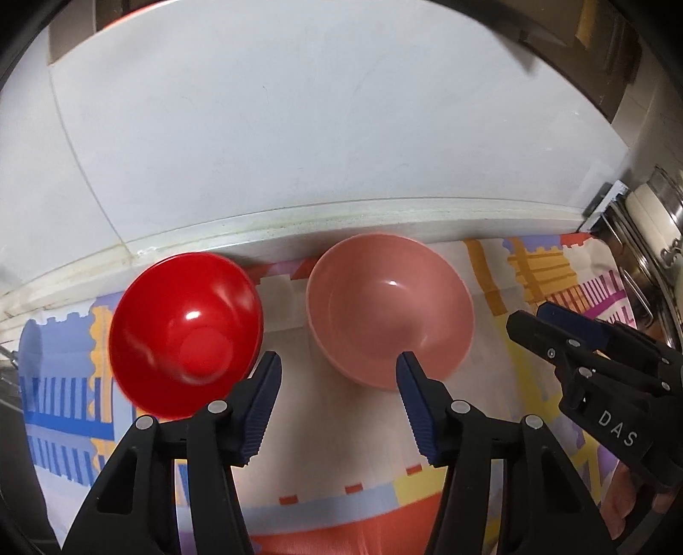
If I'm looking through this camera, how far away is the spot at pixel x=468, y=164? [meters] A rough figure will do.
0.21
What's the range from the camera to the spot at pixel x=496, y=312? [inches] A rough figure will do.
10
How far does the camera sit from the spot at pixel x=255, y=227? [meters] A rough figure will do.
0.22
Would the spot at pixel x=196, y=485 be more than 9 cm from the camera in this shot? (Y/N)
N
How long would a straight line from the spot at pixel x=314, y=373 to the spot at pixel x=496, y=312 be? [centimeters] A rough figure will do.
20
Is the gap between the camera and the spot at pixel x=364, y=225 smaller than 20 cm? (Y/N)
N
